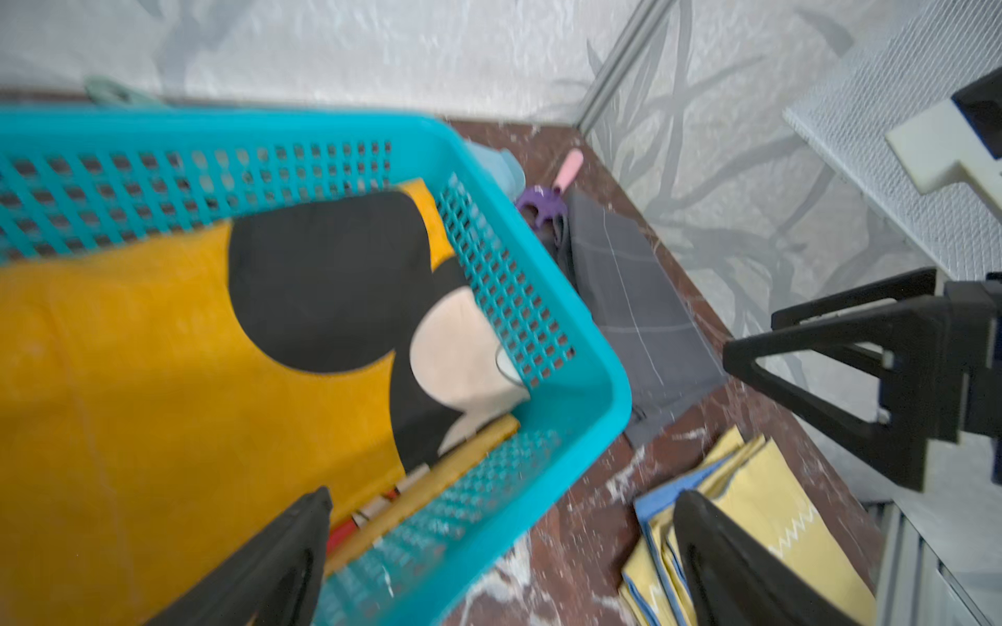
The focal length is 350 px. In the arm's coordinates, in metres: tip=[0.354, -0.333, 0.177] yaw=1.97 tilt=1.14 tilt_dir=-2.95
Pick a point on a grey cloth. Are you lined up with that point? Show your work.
Grey cloth: pixel (628, 292)
Going straight down, the gripper lands at: (410, 541)
Gap right in the image ≈ 0.239 m
Gap up in the image ≈ 0.254 m
Image right, in the arm's axes = (cos(yaw), sin(yaw)) = (cos(1.97), sin(1.97)) = (-0.389, 0.921)
Image up, in the arm's axes = (-sin(yaw), cos(yaw)) = (-0.921, -0.389)
Move = gap right × image right + gap up × image up = 0.239 × (-0.389, 0.921) + 0.254 × (-0.921, -0.389) = (-0.327, 0.121) m
New position = tip + move = (0.354, -0.333) + (-0.327, 0.121) = (0.027, -0.212) m
Distance to move = √((-0.327)² + 0.121²) = 0.349 m
Lined up (within 0.02 m)? 0.349 ≥ 0.02, so no
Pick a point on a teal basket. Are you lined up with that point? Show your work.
Teal basket: pixel (106, 177)
Going straight down, the gripper lands at: (410, 541)
Gap right in the image ≈ -0.181 m
Gap up in the image ≈ 0.140 m
Image right, in the arm's axes = (cos(yaw), sin(yaw)) = (cos(1.97), sin(1.97)) = (-0.389, 0.921)
Image up, in the arm's axes = (-sin(yaw), cos(yaw)) = (-0.921, -0.389)
Move = gap right × image right + gap up × image up = -0.181 × (-0.389, 0.921) + 0.140 × (-0.921, -0.389) = (-0.059, -0.221) m
New position = tip + move = (0.354, -0.333) + (-0.059, -0.221) = (0.295, -0.554) m
Distance to move = √((-0.059)² + (-0.221)²) = 0.229 m
Lined up (within 0.02 m)? 0.229 ≥ 0.02, so no
